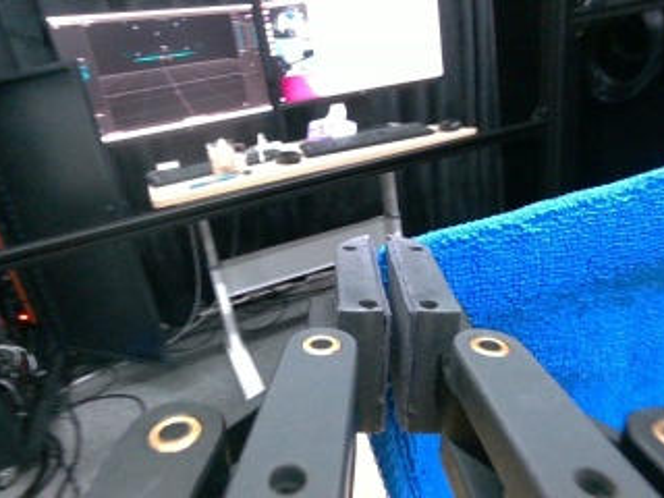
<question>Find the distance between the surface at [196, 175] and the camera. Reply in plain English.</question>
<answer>The camera sees the surface at [196, 175] at a depth of 1.32 meters.</answer>
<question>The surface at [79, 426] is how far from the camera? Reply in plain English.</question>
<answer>Looking through the camera, the surface at [79, 426] is about 1.52 meters away.</answer>
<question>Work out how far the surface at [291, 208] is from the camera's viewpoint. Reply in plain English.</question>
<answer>From the lens, the surface at [291, 208] is about 2.09 meters away.</answer>
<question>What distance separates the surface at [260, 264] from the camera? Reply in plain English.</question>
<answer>The z-distance from the camera to the surface at [260, 264] is 1.72 meters.</answer>
